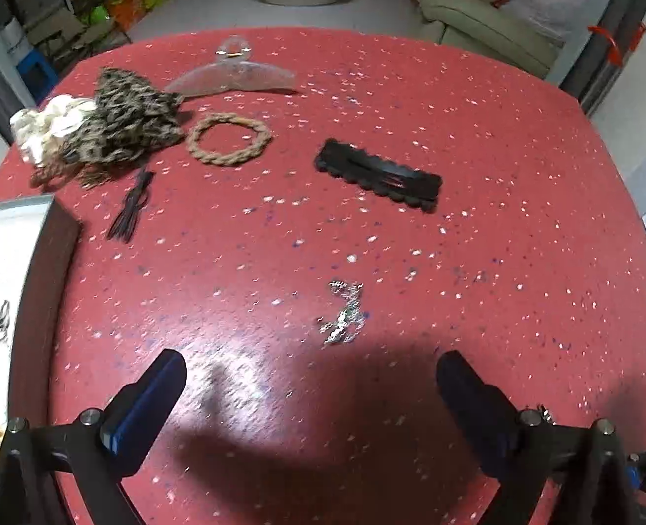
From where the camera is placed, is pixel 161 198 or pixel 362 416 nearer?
pixel 362 416

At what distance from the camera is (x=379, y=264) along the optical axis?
163 millimetres

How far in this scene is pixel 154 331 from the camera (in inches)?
5.47

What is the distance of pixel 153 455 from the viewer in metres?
0.11

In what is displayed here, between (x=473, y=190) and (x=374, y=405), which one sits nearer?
(x=374, y=405)

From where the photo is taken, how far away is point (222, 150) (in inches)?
7.51

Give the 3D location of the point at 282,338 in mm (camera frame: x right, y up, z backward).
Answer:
(-20, -37, -144)

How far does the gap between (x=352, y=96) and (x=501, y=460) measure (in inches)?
10.01

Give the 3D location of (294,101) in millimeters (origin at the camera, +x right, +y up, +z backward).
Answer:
(-22, 127, -217)

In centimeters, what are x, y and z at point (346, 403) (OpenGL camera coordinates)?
(1.2, -6.6, -13.3)

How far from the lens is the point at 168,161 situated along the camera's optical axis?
0.608ft

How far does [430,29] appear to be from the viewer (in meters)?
0.73

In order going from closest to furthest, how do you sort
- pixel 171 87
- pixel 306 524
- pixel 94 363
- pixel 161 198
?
pixel 306 524
pixel 94 363
pixel 161 198
pixel 171 87

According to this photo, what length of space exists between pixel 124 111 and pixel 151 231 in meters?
0.10

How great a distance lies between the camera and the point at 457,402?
85 mm

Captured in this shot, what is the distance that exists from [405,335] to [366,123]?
15.5 cm

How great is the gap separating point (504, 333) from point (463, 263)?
4.9cm

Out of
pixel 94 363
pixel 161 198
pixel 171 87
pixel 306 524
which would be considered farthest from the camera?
pixel 171 87

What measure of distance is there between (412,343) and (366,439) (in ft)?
0.18

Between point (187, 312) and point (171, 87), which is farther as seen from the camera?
point (171, 87)

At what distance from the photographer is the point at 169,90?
197 millimetres

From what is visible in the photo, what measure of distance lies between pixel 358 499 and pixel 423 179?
0.18 meters

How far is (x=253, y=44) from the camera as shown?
10.36 inches
